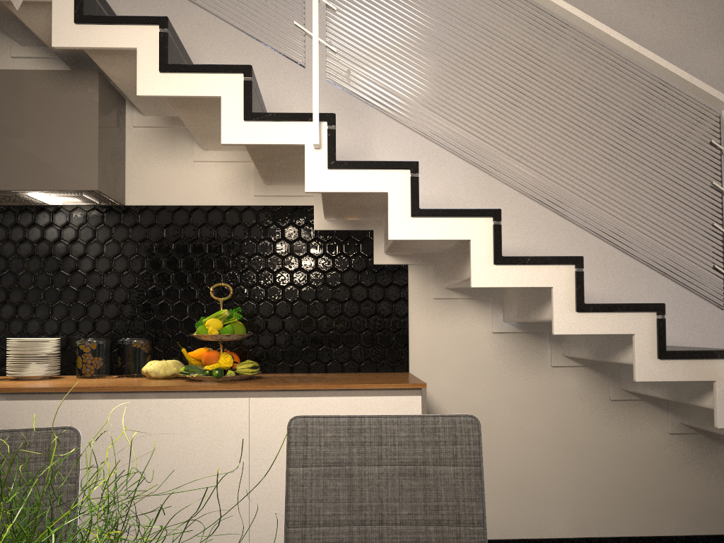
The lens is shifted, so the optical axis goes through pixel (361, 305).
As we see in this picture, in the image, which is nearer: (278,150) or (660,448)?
(278,150)

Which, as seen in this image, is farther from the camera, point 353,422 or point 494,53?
point 494,53

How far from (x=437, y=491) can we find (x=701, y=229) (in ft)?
4.93

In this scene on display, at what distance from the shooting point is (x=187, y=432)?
8.02 feet

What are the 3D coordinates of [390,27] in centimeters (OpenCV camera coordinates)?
(10, -97, 219)

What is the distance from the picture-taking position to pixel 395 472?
1362 millimetres

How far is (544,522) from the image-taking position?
3.10 m

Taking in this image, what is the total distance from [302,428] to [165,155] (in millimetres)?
2154

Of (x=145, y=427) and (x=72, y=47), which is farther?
(x=145, y=427)

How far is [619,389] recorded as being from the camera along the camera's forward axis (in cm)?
312

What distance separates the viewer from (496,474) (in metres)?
3.10

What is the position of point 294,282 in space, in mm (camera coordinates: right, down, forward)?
(-331, -115, 3072)

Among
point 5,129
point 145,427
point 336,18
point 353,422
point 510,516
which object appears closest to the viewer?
point 353,422

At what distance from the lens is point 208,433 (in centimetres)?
244

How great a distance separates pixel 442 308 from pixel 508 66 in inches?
49.5

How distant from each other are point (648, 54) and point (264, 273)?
73.4 inches

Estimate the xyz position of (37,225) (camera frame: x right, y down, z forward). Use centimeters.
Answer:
(-157, -39, 303)

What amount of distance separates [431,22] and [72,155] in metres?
1.62

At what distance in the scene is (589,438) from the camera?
3125 millimetres

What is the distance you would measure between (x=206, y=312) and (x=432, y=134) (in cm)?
147

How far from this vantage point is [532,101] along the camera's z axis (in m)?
2.20

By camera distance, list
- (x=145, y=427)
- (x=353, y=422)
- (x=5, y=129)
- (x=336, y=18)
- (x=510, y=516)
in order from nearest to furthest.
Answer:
(x=353, y=422)
(x=336, y=18)
(x=145, y=427)
(x=5, y=129)
(x=510, y=516)

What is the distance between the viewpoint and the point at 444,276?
3070 millimetres
